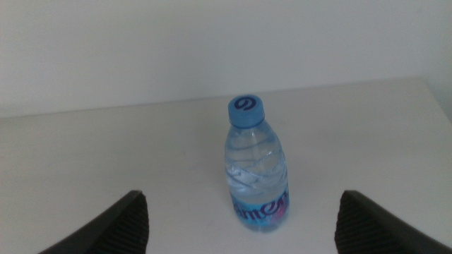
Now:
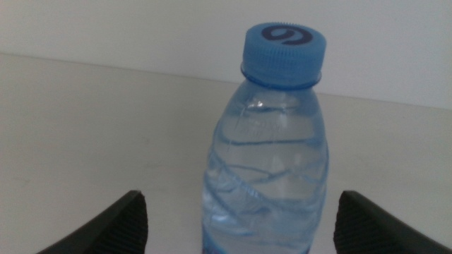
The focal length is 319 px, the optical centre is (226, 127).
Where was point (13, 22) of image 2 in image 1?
[69, 90]
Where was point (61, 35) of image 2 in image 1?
[105, 91]
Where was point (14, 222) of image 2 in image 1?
hidden
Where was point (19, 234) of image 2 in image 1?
hidden
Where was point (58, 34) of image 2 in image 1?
[104, 91]
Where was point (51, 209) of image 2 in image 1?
hidden
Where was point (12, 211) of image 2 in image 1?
hidden
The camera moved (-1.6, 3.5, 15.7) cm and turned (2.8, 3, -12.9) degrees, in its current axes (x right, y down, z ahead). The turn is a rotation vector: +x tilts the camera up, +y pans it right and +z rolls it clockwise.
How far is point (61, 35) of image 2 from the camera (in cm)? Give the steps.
Match in image 1: (105, 91)
Lens distortion: small
With the camera's turn undone = (105, 91) rotated by (-2.8, -3, 12.9) degrees = (96, 78)
Disparity in y = 78 − 35 = 43 px
Pixels from centre = 78 − 127 = -49 px
Depth = (focal length × move down − pixels from centre × move ahead) / disparity = (319 × 3.5 − (-49) × 15.7) / 43 = (1116.5 − (-769.3)) / 43 = 1885.8 / 43 = 43.9 cm
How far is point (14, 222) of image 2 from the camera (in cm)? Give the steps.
Match in image 1: hidden, so can't triangulate
Estimated depth ≈ 24.2 cm
